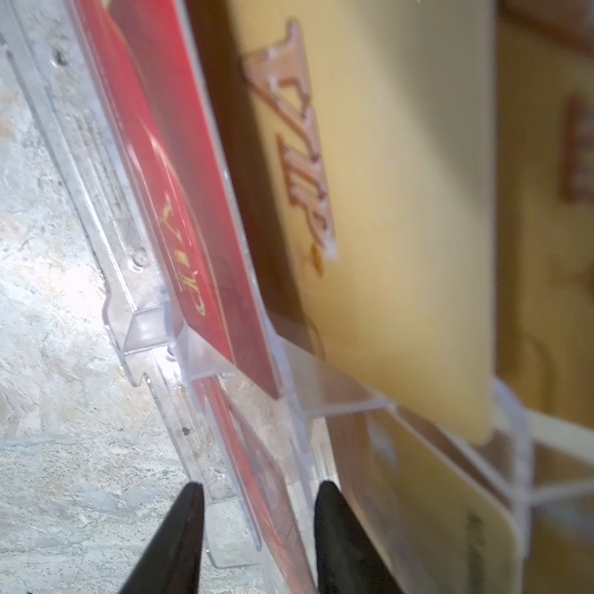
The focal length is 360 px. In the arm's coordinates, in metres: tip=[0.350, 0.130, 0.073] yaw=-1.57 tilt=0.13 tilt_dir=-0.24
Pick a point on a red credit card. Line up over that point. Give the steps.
Red credit card: pixel (133, 35)
Spot straight below the gripper: (243, 376)
Offset right in the picture ≈ -0.019 m
Offset up in the picture ≈ 0.098 m
Picture right, in the arm's axes = (cos(yaw), sin(yaw)) = (cos(-1.57), sin(-1.57)) = (0.001, -1.000)
Picture up, in the arm's axes = (-sin(yaw), cos(yaw)) = (1.000, 0.001)
Move = offset right × picture right + offset up × picture up = -0.019 × (0.001, -1.000) + 0.098 × (1.000, 0.001) = (0.098, 0.019) m
New position = tip + move = (0.350, 0.130) + (0.098, 0.019) = (0.448, 0.149) m
Length of the move = √(0.098² + 0.019²) = 0.100 m
Already lined up (within 0.02 m)? 0.100 ≥ 0.02, so no
